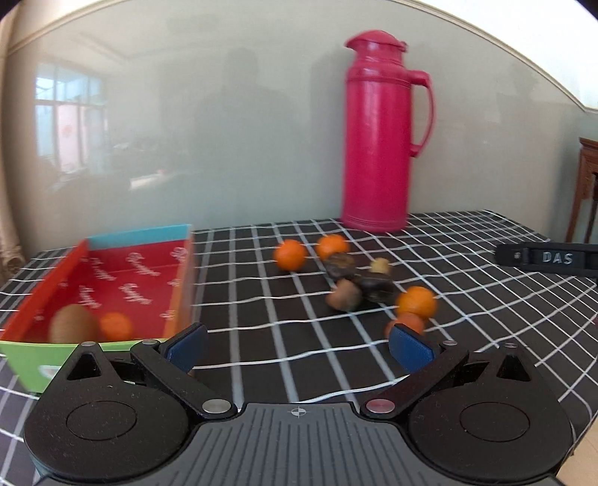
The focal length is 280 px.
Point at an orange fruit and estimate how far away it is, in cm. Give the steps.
Position in the image: (289, 254)
Endpoints: (278, 267), (301, 244)
Size in pixels = √((301 − 278)² + (267 − 244)²) = 33 px
Real size ≈ 4.0 cm
Depth = focal length × real size / size in pixels = 280 × 4.0 / 33 = 33.9 cm
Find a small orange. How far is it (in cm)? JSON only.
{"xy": [418, 301], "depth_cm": 23.6}
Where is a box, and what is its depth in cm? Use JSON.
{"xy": [140, 274], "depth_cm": 33.8}
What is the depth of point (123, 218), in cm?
49.2
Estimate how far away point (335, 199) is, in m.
0.576
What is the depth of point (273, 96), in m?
0.469
